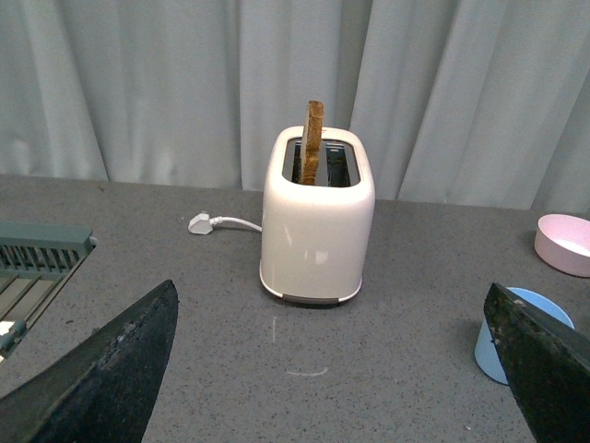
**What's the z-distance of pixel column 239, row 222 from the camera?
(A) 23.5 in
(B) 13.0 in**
(A) 23.5 in

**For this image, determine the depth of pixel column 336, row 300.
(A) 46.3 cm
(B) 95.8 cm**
(A) 46.3 cm

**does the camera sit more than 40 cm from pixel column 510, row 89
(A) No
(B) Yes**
(B) Yes

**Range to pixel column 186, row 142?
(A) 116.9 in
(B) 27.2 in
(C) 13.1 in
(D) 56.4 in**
(B) 27.2 in

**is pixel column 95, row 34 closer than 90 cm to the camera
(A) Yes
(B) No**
(A) Yes

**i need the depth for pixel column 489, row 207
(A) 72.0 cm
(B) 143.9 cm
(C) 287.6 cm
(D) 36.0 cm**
(A) 72.0 cm

